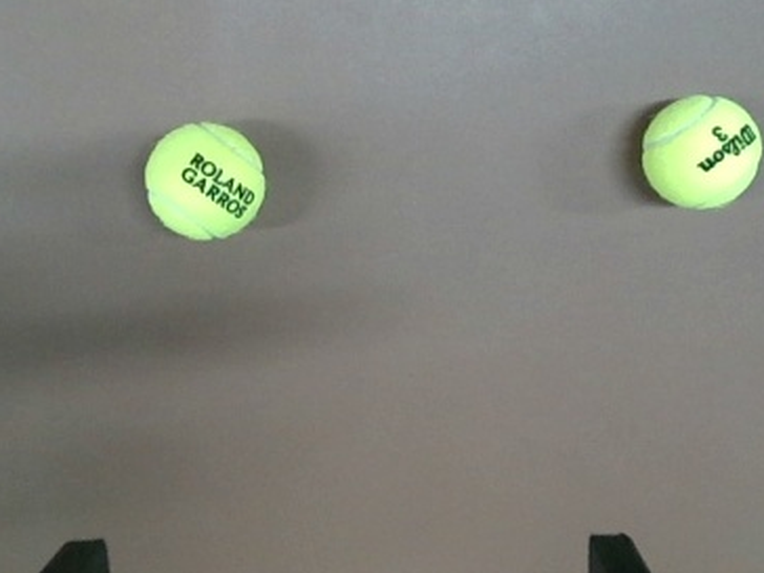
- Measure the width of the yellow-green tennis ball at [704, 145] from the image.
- 6.6 centimetres
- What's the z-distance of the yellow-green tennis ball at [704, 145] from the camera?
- 46.3 centimetres
